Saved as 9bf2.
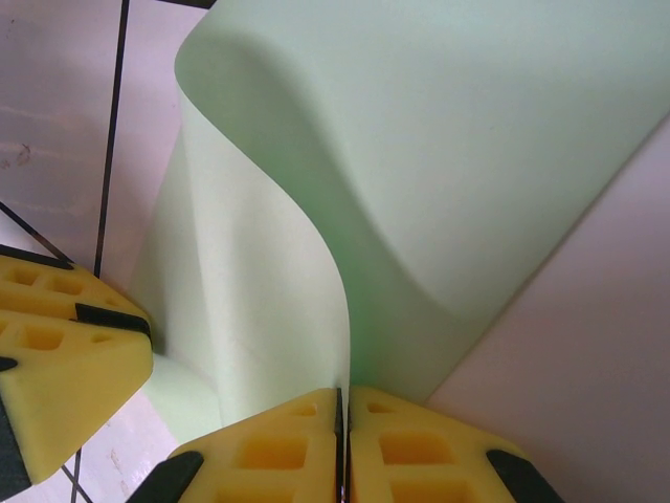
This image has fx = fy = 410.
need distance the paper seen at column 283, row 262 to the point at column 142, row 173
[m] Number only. 0.062
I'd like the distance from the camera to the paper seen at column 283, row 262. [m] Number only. 0.100
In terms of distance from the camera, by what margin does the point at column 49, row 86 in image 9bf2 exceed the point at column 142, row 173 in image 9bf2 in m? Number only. 0.026
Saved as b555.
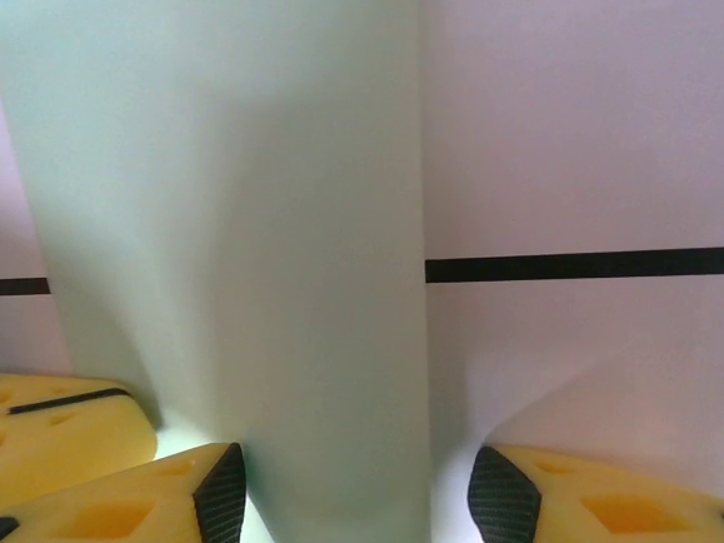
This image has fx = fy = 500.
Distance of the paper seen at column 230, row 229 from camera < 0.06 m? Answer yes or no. No.
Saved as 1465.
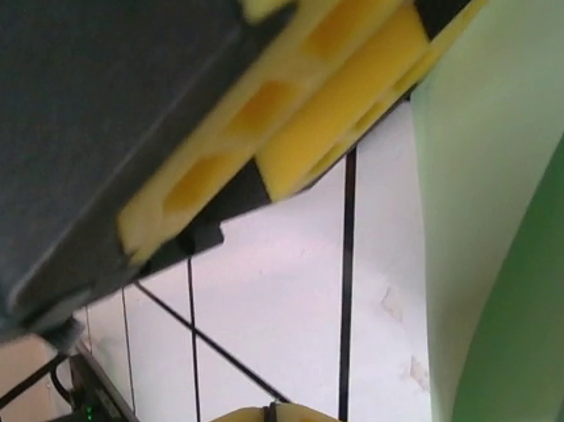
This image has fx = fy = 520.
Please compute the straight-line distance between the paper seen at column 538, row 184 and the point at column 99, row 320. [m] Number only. 0.341
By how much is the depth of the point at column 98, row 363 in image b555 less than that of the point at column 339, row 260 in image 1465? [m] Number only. 0.029
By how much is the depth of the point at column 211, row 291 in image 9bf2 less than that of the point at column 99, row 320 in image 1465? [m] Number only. 0.255
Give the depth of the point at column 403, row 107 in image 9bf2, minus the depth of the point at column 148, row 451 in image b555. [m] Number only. -0.026
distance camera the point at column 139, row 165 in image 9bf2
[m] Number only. 0.129
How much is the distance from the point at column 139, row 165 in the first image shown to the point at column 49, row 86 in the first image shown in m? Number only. 0.064
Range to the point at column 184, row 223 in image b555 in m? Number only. 0.093
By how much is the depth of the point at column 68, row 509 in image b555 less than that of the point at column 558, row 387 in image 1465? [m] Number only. 0.029
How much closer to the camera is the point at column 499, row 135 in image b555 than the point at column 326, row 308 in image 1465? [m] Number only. 0.073
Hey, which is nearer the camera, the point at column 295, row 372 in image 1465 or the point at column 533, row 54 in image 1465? point at column 533, row 54 in image 1465
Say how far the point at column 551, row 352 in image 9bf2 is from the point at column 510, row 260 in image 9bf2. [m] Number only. 0.017
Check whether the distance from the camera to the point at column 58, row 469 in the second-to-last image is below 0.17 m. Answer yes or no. Yes.
